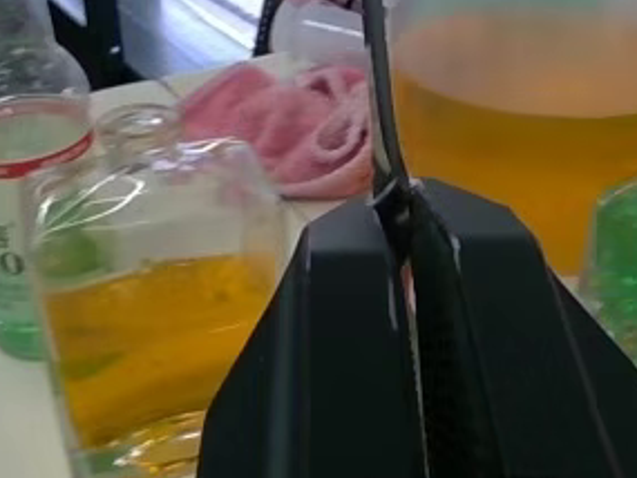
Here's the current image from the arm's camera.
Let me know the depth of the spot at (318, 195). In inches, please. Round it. 21 in
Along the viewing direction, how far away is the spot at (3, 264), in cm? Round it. 38 cm
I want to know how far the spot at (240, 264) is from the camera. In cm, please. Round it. 31 cm
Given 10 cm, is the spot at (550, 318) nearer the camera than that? yes
